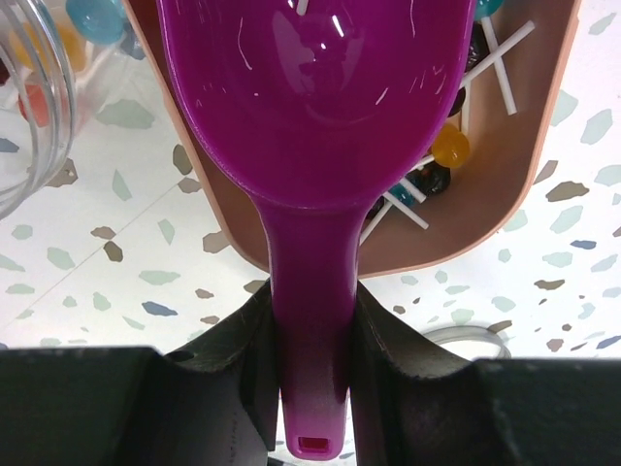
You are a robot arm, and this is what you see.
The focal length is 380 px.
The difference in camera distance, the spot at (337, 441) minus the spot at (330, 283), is 0.035 m.
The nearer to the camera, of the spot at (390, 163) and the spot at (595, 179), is the spot at (390, 163).
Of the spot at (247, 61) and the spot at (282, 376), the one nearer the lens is the spot at (247, 61).
